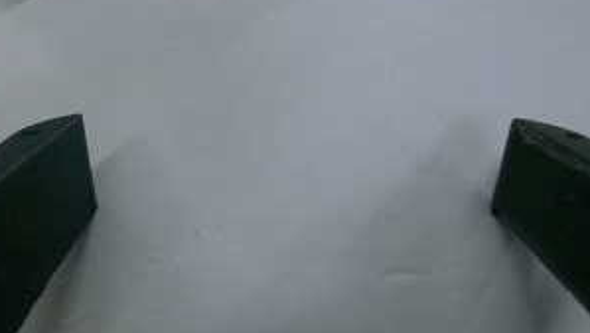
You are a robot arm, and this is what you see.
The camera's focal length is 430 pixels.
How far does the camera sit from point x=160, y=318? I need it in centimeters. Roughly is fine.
8 centimeters.
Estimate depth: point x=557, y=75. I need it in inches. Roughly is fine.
5 inches.
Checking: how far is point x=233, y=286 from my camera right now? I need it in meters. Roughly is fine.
0.09 meters.
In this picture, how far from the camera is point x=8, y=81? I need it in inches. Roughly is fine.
4 inches.
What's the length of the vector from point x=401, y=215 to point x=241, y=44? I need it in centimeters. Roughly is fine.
6 centimeters.
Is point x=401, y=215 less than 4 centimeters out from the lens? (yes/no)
No.
